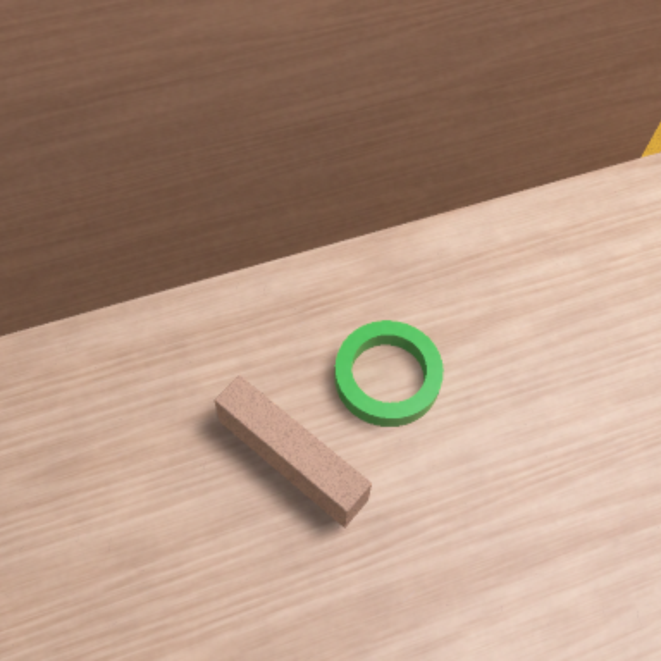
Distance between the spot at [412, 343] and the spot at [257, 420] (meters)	0.187
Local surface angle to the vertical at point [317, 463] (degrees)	90
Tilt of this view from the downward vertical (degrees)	28
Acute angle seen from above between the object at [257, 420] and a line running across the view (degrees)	40
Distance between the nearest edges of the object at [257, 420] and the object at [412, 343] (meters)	0.060
